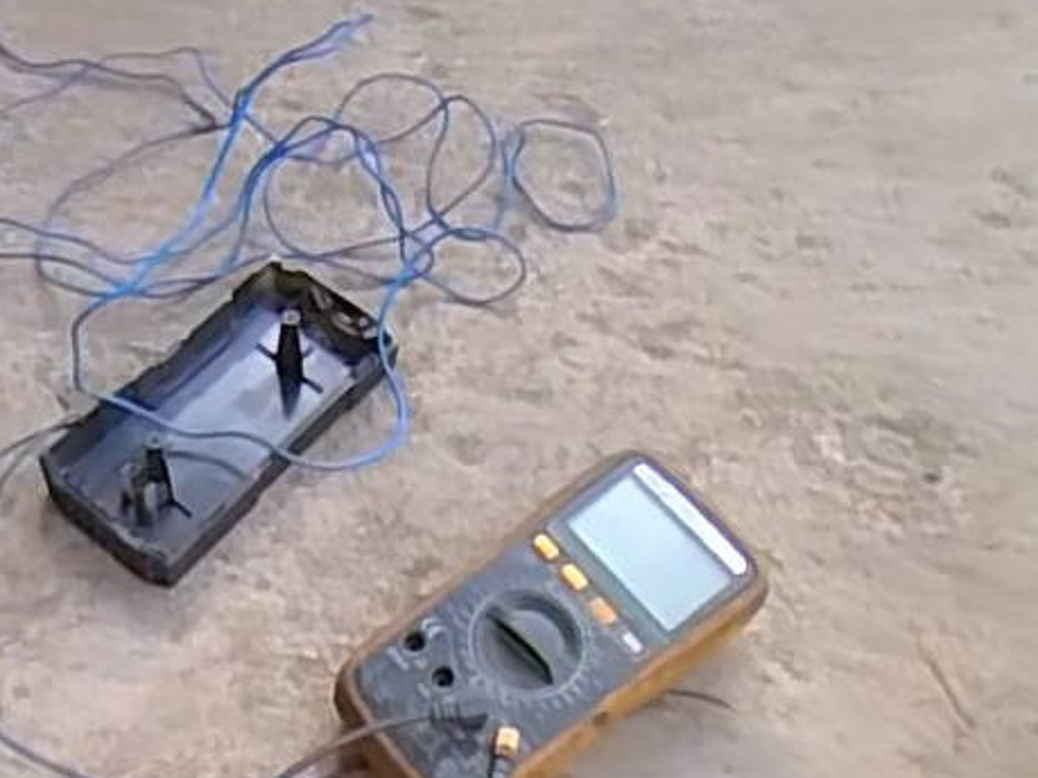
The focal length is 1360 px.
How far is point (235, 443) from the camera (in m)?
0.638
